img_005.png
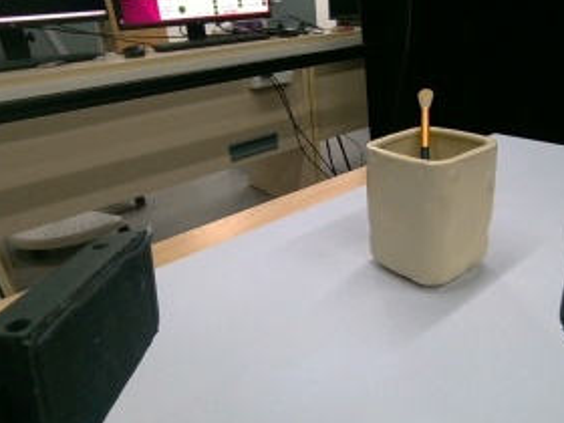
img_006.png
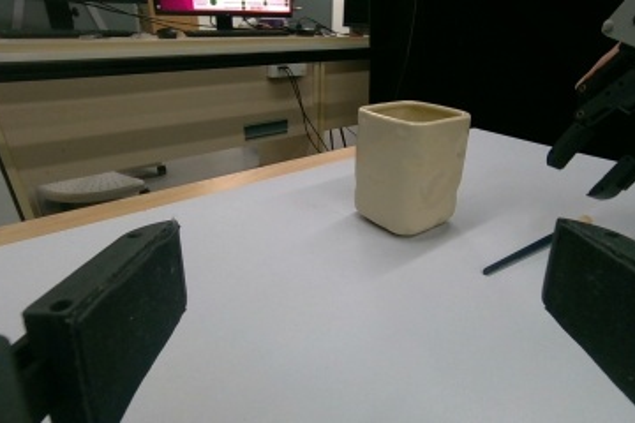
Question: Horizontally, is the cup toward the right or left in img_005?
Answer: right

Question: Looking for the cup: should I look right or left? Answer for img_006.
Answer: right

